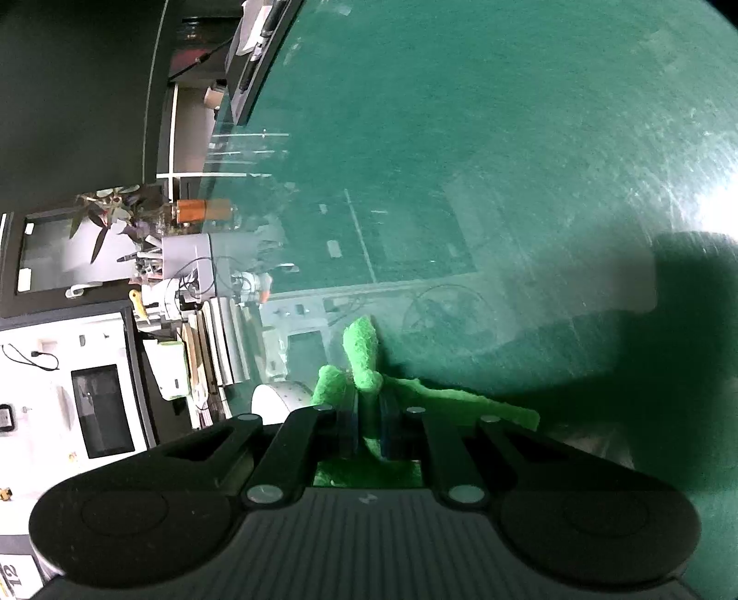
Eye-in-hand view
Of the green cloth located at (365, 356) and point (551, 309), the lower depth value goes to point (551, 309).
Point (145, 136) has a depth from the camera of 13.0 inches.
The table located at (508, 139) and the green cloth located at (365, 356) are 4.6 inches apart.
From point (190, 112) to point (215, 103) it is 6.1 inches.
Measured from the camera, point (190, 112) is 58.5 inches away.
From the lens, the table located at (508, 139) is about 4.1 inches away.
